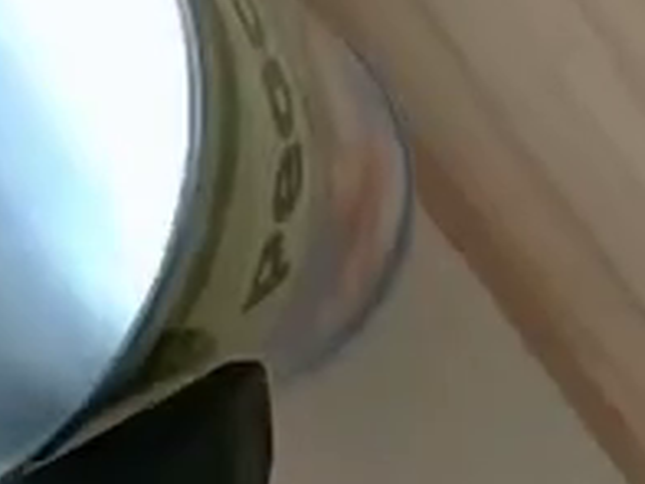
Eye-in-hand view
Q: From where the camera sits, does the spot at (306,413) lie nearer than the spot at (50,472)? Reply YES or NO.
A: NO.
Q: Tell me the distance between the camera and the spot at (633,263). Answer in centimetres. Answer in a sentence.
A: The distance between the camera and the spot at (633,263) comes out to 30.5 cm.
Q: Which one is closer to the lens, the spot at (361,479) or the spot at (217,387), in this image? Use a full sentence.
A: Of the spot at (361,479) and the spot at (217,387), nearest the camera position is the spot at (217,387).
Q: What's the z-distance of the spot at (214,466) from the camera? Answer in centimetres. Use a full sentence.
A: The range from the camera to the spot at (214,466) is 9.2 cm.
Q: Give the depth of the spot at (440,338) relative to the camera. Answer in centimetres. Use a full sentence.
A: From the lens, the spot at (440,338) is about 17.5 cm away.
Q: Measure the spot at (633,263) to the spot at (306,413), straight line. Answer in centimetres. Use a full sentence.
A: distance from the spot at (633,263) to the spot at (306,413) is roughly 15.8 cm
